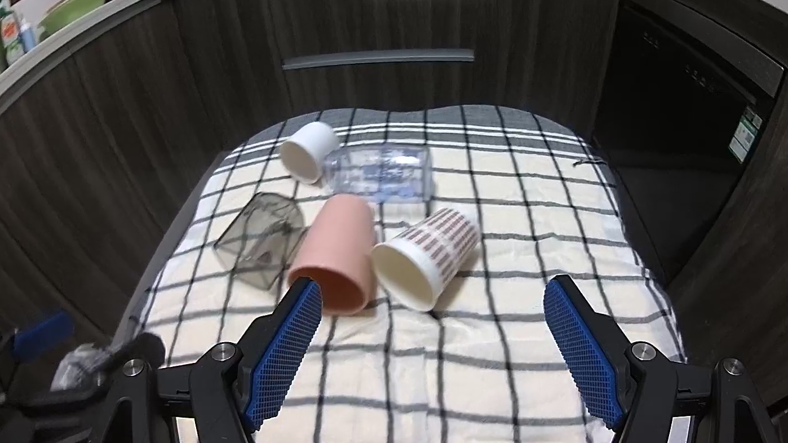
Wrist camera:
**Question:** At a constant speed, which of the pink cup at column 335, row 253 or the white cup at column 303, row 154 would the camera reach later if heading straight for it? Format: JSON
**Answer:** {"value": "the white cup"}

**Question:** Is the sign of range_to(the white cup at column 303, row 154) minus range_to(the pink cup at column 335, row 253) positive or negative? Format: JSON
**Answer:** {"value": "positive"}

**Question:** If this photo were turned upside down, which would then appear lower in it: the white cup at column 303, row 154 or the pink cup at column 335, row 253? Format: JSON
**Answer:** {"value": "the white cup"}

